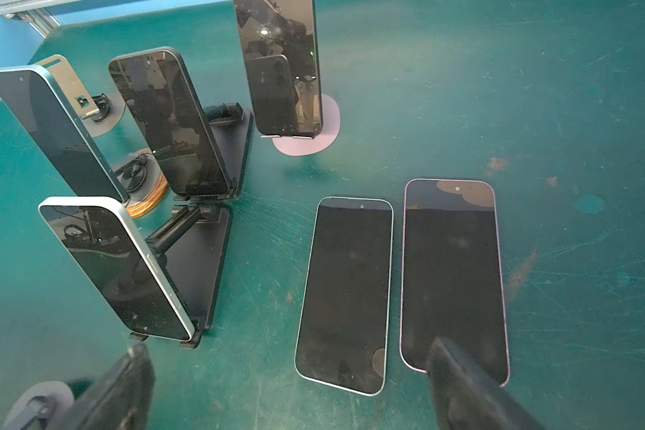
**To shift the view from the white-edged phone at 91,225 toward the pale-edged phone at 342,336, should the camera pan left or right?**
Right.

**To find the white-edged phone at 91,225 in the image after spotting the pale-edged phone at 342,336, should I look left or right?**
Left.

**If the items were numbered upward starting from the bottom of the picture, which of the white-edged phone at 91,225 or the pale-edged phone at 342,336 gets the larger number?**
The white-edged phone.

